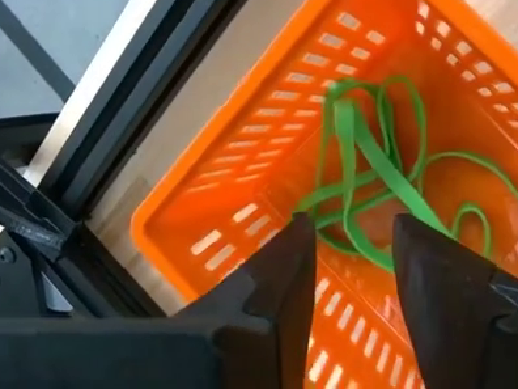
How far forward, along the gripper's axis, is the orange basket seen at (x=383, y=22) from the tips of the jaws? A rough figure will do.
4 cm

From the jaws, how far left or right is the orange basket? A rough figure will do.
Right: 1 cm

Operator here: in the gripper camera, should I jog up or down to aim at the orange basket?
Up

